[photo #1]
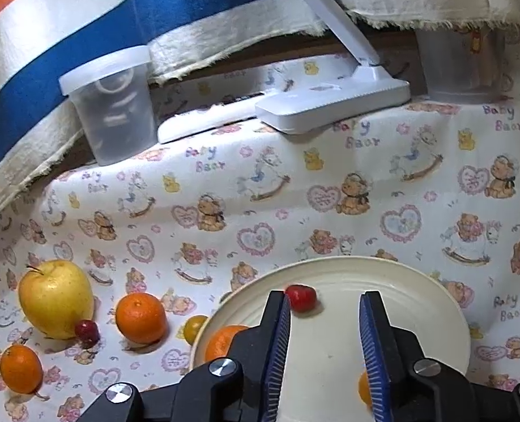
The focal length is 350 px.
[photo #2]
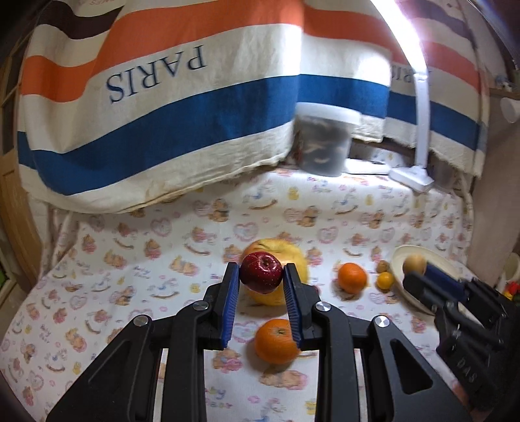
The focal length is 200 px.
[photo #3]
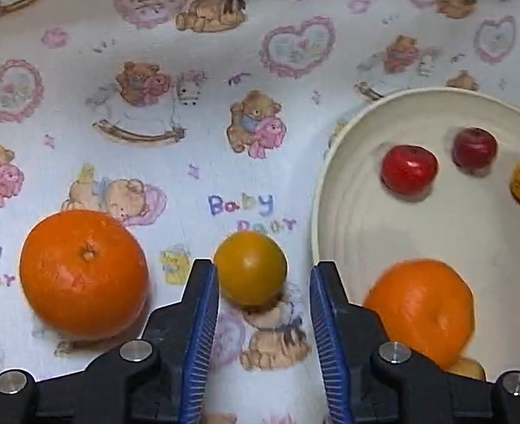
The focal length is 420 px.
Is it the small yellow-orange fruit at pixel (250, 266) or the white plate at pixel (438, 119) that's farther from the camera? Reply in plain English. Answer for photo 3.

Farther: the white plate

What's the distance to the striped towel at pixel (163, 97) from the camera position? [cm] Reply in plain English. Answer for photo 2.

I'd say 17.9 centimetres.

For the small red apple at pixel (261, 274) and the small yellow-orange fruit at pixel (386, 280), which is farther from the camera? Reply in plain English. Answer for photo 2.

The small yellow-orange fruit lies farther out.

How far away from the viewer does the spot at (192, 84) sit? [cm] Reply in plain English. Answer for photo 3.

It's about 17.9 centimetres away.

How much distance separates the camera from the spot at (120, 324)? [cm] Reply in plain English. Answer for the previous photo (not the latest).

I'd estimate 17.9 centimetres.

